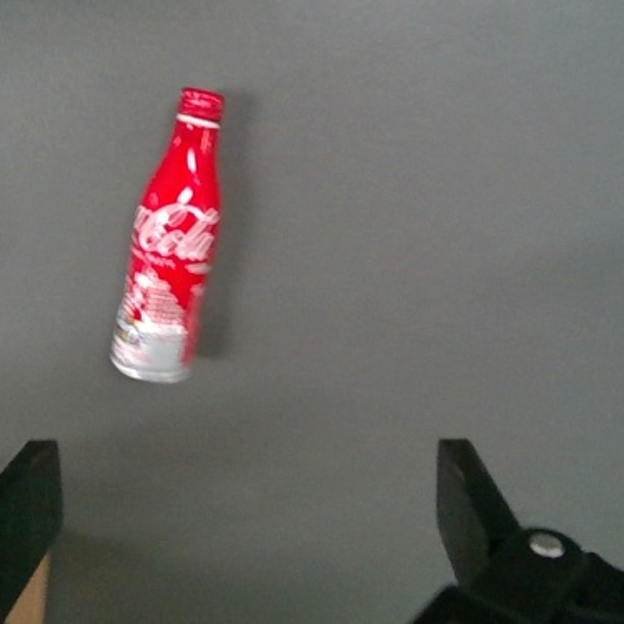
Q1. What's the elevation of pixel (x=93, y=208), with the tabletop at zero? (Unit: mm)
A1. 0 mm

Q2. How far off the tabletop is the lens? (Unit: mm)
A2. 434 mm

